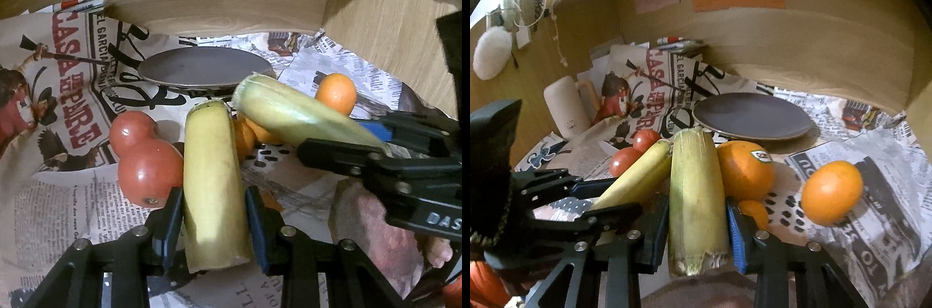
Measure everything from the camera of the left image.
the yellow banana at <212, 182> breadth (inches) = 1.3
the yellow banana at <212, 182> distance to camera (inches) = 4.2
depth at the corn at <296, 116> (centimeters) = 11.8
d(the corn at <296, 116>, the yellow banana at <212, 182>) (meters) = 0.064
